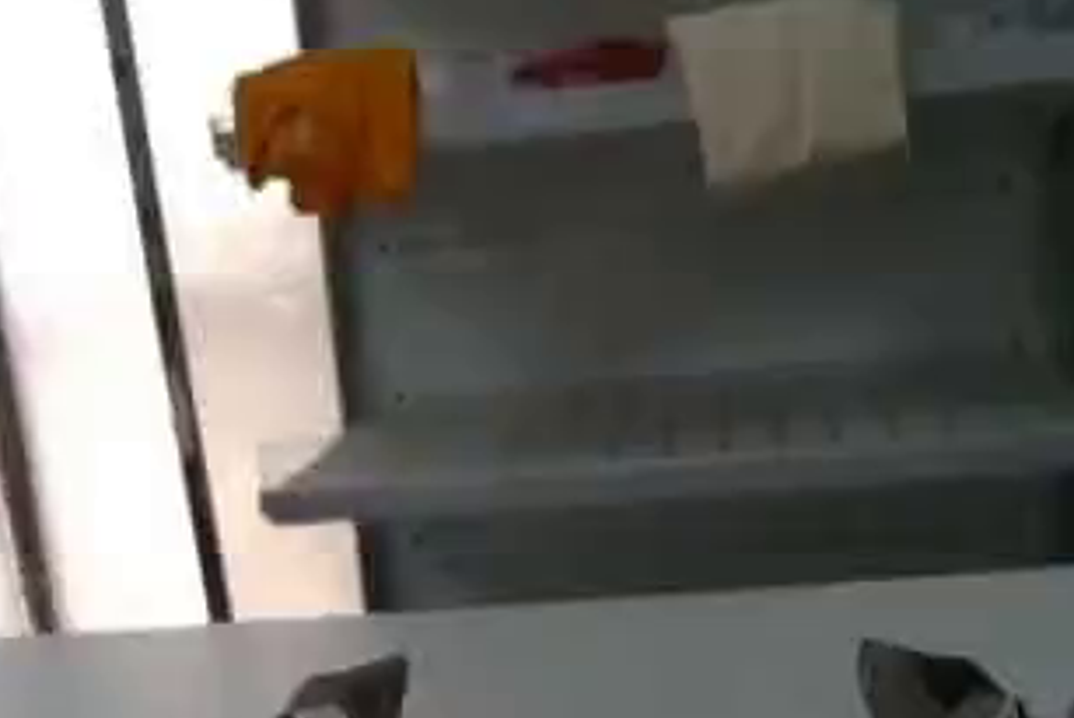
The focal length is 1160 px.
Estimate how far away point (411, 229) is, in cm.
150.7
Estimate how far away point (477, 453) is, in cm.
125.5
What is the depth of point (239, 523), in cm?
187.3
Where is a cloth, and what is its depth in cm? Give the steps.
Pixel: (788, 61)
Edges: (691, 105), (900, 60)
Apparent size = √((900 - 691)² + (105 - 60)²) = 214 px
Actual size ≈ 19.4 cm
Depth = focal length × actual size / apparent size = 1160 × 19.4 / 214 = 105.2 cm
